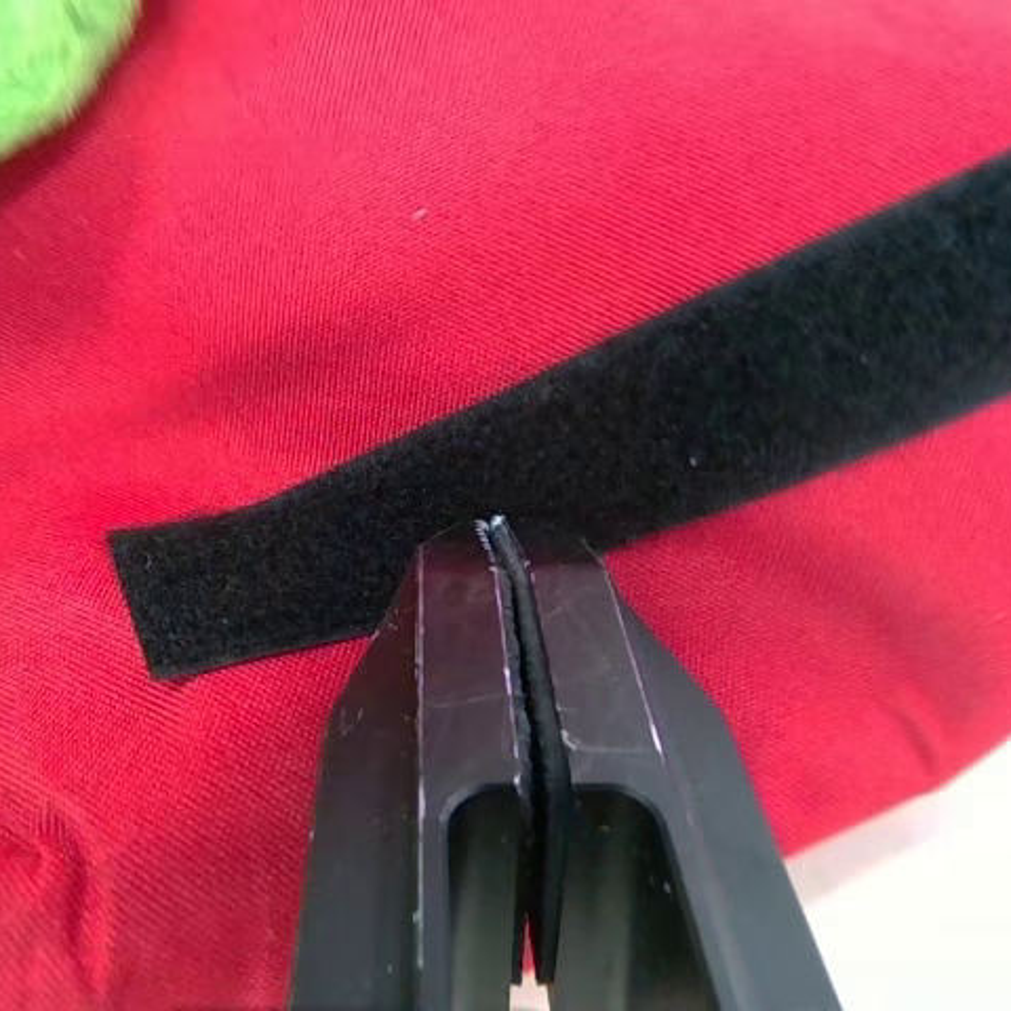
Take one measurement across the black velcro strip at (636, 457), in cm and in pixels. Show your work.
Physical size ≈ 2.3 cm
Edges: (591, 350), (666, 526)
Apparent size = √((666 - 591)² + (526 - 350)²) = 191 px
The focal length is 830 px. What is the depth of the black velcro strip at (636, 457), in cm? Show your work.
Depth = focal length × physical size / apparent size = 830 × 2.3 / 191 = 10.0 cm
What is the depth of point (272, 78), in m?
0.115
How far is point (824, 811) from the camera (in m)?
0.099
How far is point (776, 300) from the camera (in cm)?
9.5
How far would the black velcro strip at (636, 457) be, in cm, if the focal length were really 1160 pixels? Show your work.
Depth = focal length × physical size / apparent size = 1160 × 2.3 / 191 = 14.0 cm
